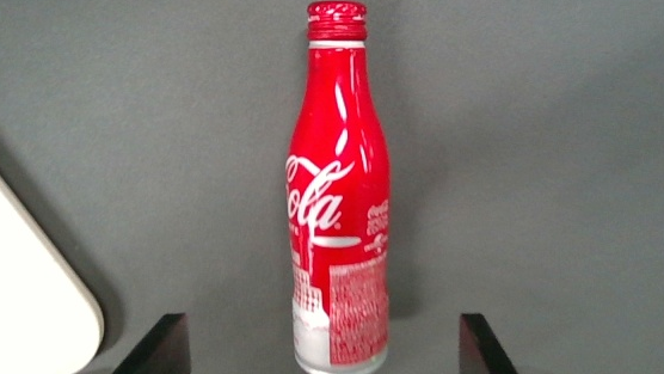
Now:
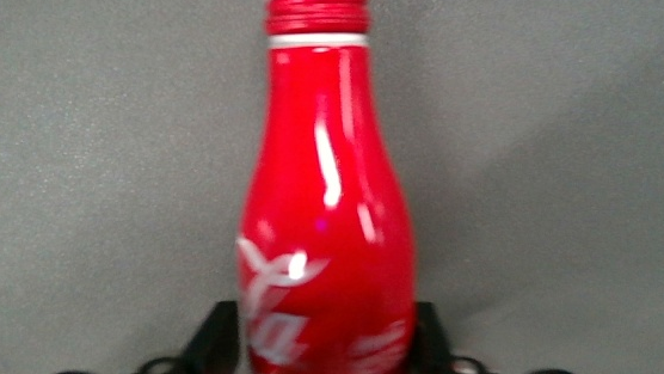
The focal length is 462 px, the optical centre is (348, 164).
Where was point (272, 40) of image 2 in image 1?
[310, 43]
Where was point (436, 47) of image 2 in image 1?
[405, 46]
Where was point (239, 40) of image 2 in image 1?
[285, 39]
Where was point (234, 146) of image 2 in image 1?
[280, 105]
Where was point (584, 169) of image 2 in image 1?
[498, 124]
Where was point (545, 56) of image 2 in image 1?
[472, 53]
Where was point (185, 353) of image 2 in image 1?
on the gripper
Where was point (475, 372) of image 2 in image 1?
on the gripper
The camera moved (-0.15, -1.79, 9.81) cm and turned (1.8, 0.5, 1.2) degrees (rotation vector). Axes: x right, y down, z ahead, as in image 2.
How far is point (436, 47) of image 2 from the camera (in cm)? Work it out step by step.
In image 1: (405, 46)
Lens distortion: small
Corrected for the turn = (405, 46) rotated by (-1.8, -0.5, -1.2) degrees = (398, 60)
Disparity in x = 398 − 436 = -38 px
Pixels from centre = 398 − 348 = 50 px
Depth = (focal length × move right − pixels from centre × move ahead) ÷ disparity = (462 × (-0.15) − 50 × 9.81) ÷ (-38) = (-69.3 − 490.5) ÷ (-38) = -559.8 ÷ (-38) = 14.7 cm
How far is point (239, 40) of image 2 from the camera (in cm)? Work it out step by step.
In image 1: (285, 39)
Lens distortion: small
Corrected for the turn = (285, 39) rotated by (-1.8, -0.5, -1.2) degrees = (279, 56)
Disparity in x = 279 − 239 = 40 px
Pixels from centre = 279 − 348 = -69 px
Depth = (focal length × move right − pixels from centre × move ahead) ÷ disparity = (462 × (-0.15) − (-69) × 9.81) ÷ 40 = (-69.3 − (-676.89)) ÷ 40 = 607.59 ÷ 40 = 15.2 cm
